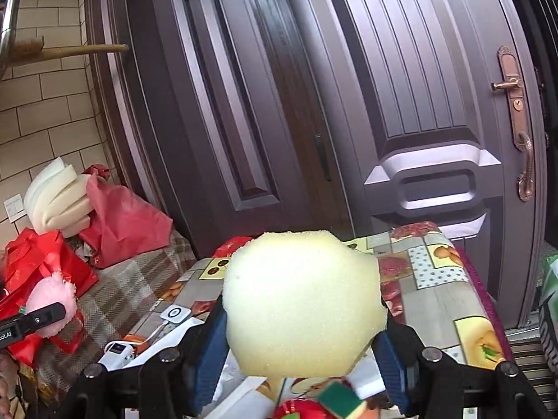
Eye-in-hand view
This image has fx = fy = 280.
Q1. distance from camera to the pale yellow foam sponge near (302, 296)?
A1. 99 mm.

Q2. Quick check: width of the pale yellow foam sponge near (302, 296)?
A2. 59 mm.

